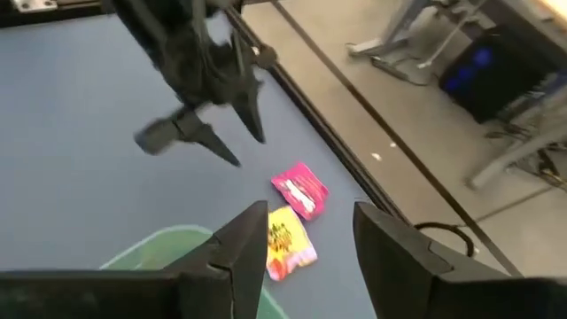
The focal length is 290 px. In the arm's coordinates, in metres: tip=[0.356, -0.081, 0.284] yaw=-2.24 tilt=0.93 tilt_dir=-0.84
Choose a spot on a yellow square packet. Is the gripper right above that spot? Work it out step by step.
Yellow square packet: at (292, 252)
Going straight down, the gripper lands at: (240, 297)
Gap right in the image ≈ 0.065 m
Gap up in the image ≈ 0.056 m
Image right, in the arm's axes = (cos(yaw), sin(yaw)) = (cos(-2.24), sin(-2.24)) = (-0.620, -0.784)
Image up, in the arm's axes = (-sin(yaw), cos(yaw)) = (0.784, -0.620)
Move = gap right * image right + gap up * image up = 0.065 * (-0.620, -0.784) + 0.056 * (0.784, -0.620) = (0.004, -0.086) m
Target = tip + move = (0.356, -0.081) + (0.004, -0.086) = (0.360, -0.167) m
Distance to move = sqrt(0.004^2 + (-0.086)^2) = 0.086 m
Lined up (within 0.02 m)? 0.086 >= 0.02, so no
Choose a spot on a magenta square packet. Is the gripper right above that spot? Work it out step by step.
Magenta square packet: at (304, 190)
Going straight down, the gripper lands at: (240, 297)
Gap right in the image ≈ 0.085 m
Gap up in the image ≈ 0.153 m
Image right, in the arm's axes = (cos(yaw), sin(yaw)) = (cos(-2.24), sin(-2.24)) = (-0.620, -0.784)
Image up, in the arm's axes = (-sin(yaw), cos(yaw)) = (0.784, -0.620)
Move = gap right * image right + gap up * image up = 0.085 * (-0.620, -0.784) + 0.153 * (0.784, -0.620) = (0.067, -0.162) m
Target = tip + move = (0.356, -0.081) + (0.067, -0.162) = (0.423, -0.243) m
Distance to move = sqrt(0.067^2 + (-0.162)^2) = 0.175 m
Lined up (within 0.02 m)? 0.175 >= 0.02, so no
